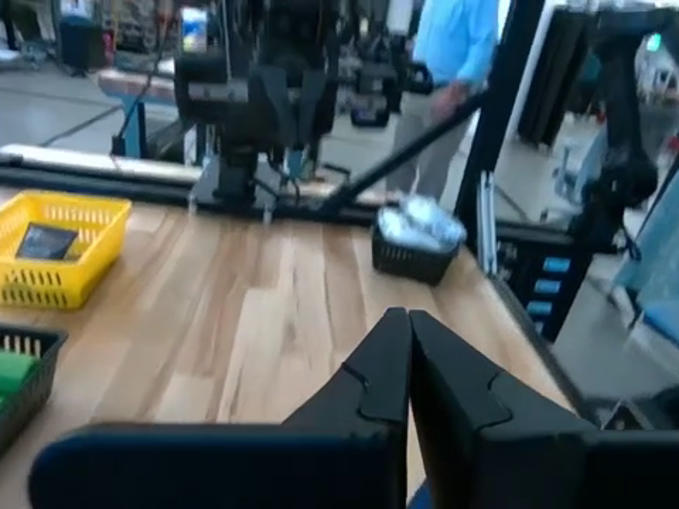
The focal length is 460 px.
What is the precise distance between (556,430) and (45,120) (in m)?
4.42

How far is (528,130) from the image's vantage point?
4.85 metres

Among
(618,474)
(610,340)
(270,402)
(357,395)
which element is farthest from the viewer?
(610,340)

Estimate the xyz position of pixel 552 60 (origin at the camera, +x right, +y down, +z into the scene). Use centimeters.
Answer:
(217.0, -198.2, 454.1)

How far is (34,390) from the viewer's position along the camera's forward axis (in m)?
0.32

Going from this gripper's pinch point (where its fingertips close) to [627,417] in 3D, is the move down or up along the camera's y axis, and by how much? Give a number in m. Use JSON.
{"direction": "down", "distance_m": 0.109}

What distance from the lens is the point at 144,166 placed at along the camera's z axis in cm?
80.0

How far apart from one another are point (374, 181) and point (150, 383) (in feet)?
1.43

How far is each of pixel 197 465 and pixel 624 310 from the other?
9.540ft

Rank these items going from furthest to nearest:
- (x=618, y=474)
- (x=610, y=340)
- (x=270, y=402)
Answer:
(x=610, y=340) → (x=270, y=402) → (x=618, y=474)

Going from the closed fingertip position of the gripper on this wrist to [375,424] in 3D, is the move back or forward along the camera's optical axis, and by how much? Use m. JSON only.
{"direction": "back", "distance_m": 0.051}

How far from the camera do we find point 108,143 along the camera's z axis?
3417 mm

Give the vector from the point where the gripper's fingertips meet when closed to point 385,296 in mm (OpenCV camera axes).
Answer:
(40, 30, 441)

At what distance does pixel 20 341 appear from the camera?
0.34 m

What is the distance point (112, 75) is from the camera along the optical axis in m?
1.63

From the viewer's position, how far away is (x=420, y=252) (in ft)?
1.86

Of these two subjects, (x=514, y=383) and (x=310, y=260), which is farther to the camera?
(x=310, y=260)

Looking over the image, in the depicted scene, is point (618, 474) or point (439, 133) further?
point (439, 133)

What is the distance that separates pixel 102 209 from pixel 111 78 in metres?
1.30

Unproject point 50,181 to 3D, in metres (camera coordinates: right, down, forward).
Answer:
(-0.411, -0.104, 0.671)

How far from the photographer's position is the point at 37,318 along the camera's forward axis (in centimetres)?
42.7

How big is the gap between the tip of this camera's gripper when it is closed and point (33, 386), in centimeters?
30.3

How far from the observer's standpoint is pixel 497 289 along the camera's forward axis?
60.5cm

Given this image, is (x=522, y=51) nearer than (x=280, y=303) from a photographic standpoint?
No

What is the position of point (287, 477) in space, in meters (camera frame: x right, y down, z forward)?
(-0.004, 0.017, 0.035)

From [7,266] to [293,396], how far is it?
0.892ft

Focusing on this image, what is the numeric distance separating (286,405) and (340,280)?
0.714 ft
